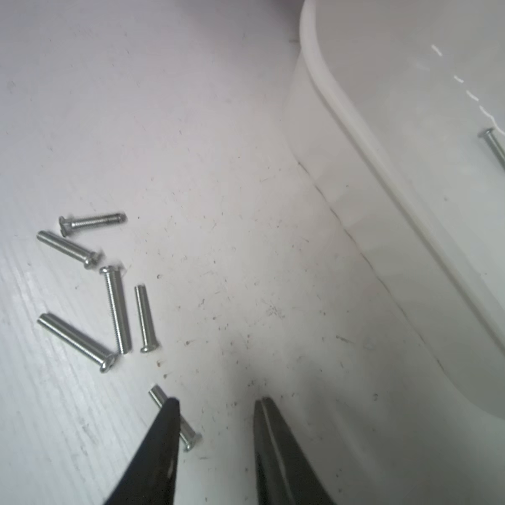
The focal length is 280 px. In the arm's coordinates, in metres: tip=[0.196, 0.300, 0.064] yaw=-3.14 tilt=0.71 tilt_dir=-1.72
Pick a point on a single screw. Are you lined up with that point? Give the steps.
Single screw: at (187, 434)
Spot straight below the gripper: (203, 379)
Error right in the image ≈ -0.007 m
Error up in the image ≈ -0.024 m
Image right, in the arm's axes = (cos(yaw), sin(yaw)) = (cos(-3.14), sin(-3.14)) = (-1.000, -0.002)
Image up, in the arm's axes = (-sin(yaw), cos(yaw)) = (0.002, -1.000)
Move = error right × image right + error up × image up = -0.007 × (-1.000, -0.002) + (-0.024) × (0.002, -1.000) = (0.007, 0.024) m
Goal = tip + move = (0.196, 0.300) + (0.007, 0.024) = (0.203, 0.324) m
Distance to move = √(0.007² + 0.024²) = 0.025 m
Lined up (within 0.02 m)? 0.025 ≥ 0.02, so no
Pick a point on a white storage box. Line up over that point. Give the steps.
White storage box: at (357, 131)
Spot straight below the gripper: (203, 379)
Error right in the image ≈ 0.053 m
Error up in the image ≈ 0.095 m
Image right, in the arm's axes = (cos(yaw), sin(yaw)) = (cos(-3.14), sin(-3.14)) = (-1.000, -0.002)
Image up, in the arm's axes = (-sin(yaw), cos(yaw)) = (0.002, -1.000)
Move = error right × image right + error up × image up = 0.053 × (-1.000, -0.002) + 0.095 × (0.002, -1.000) = (-0.053, -0.095) m
Goal = tip + move = (0.196, 0.300) + (-0.053, -0.095) = (0.143, 0.205) m
Distance to move = √((-0.053)² + (-0.095)²) = 0.109 m
Lined up already (within 0.02 m)? 0.109 ≥ 0.02, so no
